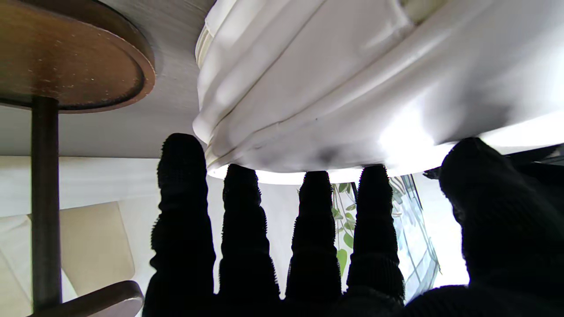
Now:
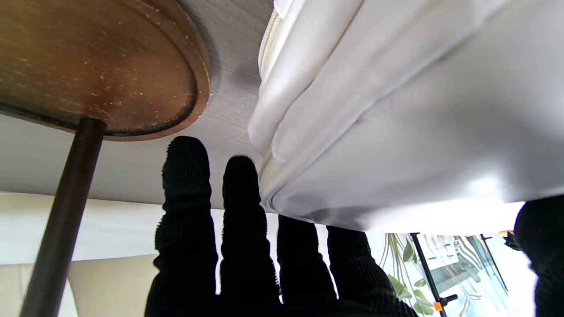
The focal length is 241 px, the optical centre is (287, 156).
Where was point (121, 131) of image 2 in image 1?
[73, 105]
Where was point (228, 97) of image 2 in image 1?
[171, 76]
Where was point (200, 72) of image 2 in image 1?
[146, 67]
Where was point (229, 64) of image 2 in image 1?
[170, 57]
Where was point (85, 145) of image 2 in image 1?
[44, 122]
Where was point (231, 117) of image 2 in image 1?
[175, 92]
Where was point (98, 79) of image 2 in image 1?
[51, 70]
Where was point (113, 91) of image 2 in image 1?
[64, 78]
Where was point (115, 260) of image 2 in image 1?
[76, 209]
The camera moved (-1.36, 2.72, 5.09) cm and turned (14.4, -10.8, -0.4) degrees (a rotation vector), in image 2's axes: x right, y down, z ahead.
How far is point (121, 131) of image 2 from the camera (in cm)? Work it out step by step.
Same point in image 1: (73, 105)
Lens distortion: small
With the camera's turn undone = (73, 105) rotated by (-14.4, 10.8, 0.4) degrees = (146, 168)
Parallax in y = 168 - 131 = 37 px
Pixels from centre = 168 - 156 = 12 px
Depth = (focal length · move down - pixels from centre · move ahead) / parallax = (241 · 2.72 - 12 · 5.09) / 37 = (655.52 - 61.08) / 37 = 594.44 / 37 = 16.1 cm
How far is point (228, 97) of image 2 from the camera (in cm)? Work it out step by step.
Same point in image 1: (171, 76)
Lens distortion: small
With the camera's turn undone = (171, 76) rotated by (-14.4, 10.8, 0.4) degrees = (227, 142)
Parallax in y = 142 - 97 = 45 px
Pixels from centre = 142 - 156 = -14 px
Depth = (focal length · move down - pixels from centre · move ahead) / parallax = (241 · 2.72 - (-14) · 5.09) / 45 = (655.52 - (-71.26)) / 45 = 726.78 / 45 = 16.2 cm
